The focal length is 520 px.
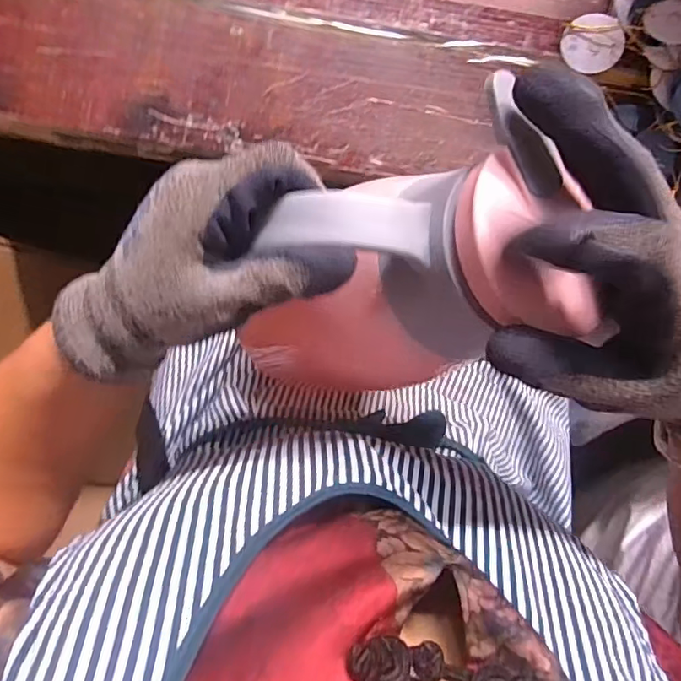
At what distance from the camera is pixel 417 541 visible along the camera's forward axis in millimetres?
230

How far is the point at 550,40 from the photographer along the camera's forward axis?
1.416 feet

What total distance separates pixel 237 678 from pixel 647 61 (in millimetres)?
532

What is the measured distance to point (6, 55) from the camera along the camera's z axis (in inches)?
17.15

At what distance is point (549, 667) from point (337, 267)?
16.6 centimetres

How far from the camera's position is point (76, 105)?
1.435 ft

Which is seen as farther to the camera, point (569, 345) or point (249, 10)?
point (249, 10)

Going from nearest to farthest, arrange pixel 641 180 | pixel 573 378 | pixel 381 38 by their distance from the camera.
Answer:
1. pixel 641 180
2. pixel 573 378
3. pixel 381 38

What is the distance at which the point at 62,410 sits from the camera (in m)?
0.27

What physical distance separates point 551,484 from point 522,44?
15.98 inches

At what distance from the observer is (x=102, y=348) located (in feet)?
0.81

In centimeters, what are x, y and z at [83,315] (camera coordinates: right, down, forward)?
(-11.3, -1.3, 24.6)

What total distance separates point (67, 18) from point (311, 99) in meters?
0.21

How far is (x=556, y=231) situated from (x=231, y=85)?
1.194 ft

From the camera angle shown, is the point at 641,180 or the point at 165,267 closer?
the point at 641,180

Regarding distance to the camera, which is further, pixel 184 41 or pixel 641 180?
pixel 184 41

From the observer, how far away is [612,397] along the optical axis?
0.21 metres

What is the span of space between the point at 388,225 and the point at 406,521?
131mm

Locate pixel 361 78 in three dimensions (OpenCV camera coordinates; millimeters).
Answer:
(19, -230, 436)

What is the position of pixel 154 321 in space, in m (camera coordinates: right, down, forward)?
(-0.078, -0.010, 0.232)

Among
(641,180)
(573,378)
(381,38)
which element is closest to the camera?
(641,180)

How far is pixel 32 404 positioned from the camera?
0.26m

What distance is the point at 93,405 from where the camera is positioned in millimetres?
284
